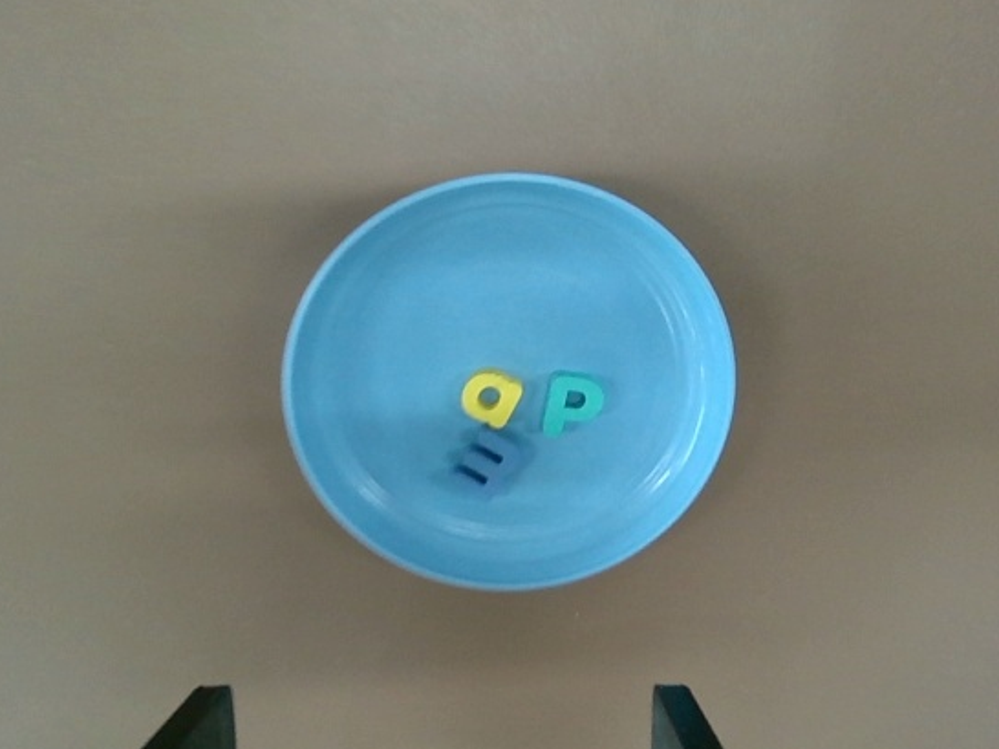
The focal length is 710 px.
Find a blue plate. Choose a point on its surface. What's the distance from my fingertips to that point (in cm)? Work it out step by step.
Where the fingertips would meet: at (446, 701), depth ≈ 16.4 cm
Blue plate: at (527, 277), depth ≈ 31.0 cm
Forward = object depth − fingertip depth = 31.0 − 16.4 = 14.6 cm
Right of the fingertips ≈ 2.7 cm
Down from the fingertips ≈ -13.0 cm
Total distance = √(forward² + right² + down²) = √(14.6² + 2.7² + (-13.0)²) = 19.7 cm
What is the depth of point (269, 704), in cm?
42.3
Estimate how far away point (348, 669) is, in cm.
41.2
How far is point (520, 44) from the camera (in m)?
0.276
